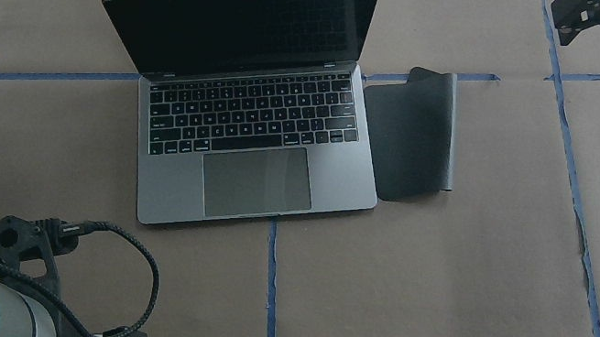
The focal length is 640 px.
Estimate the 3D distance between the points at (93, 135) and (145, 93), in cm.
8.9
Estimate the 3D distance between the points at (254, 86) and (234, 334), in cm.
33.1
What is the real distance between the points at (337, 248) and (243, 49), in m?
0.30
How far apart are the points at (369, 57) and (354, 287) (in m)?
0.32
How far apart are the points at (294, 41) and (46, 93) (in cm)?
35.3
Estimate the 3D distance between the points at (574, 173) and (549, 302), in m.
0.18
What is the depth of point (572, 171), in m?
0.85
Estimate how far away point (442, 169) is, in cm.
82.7
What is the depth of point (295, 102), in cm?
87.4
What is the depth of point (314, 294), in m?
0.79
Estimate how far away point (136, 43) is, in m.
0.91
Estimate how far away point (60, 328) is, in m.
0.47
